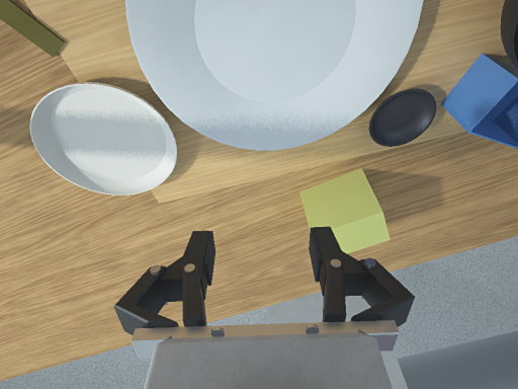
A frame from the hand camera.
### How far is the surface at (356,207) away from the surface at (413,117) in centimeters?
12

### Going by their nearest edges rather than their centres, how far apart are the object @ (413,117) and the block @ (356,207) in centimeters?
5

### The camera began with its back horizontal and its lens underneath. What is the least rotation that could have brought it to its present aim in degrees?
46

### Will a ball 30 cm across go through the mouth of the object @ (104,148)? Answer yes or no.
no

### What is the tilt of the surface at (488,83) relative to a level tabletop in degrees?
90

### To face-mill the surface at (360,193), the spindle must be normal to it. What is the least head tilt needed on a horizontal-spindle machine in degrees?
0

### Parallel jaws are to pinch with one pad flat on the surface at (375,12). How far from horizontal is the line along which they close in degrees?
73

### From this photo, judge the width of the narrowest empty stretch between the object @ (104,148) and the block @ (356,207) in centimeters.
18

